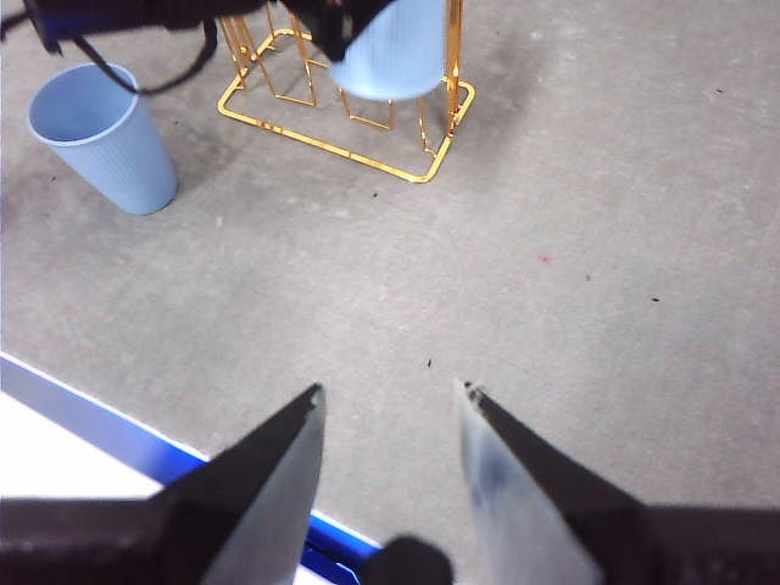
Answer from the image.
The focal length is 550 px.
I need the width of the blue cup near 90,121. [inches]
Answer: 2.9 inches
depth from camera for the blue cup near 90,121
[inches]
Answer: 17.8 inches
